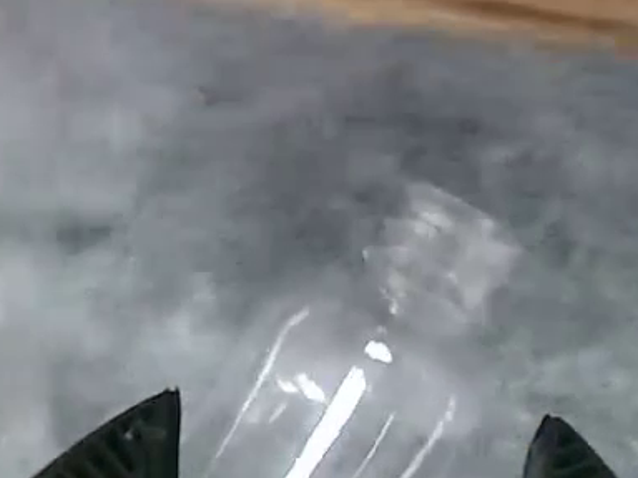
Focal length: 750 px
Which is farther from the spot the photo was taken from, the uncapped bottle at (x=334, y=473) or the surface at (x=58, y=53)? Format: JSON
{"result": "uncapped bottle at (x=334, y=473)"}
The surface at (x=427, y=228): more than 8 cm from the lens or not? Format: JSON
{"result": true}
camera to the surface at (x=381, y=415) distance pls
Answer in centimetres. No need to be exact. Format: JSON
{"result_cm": 15}
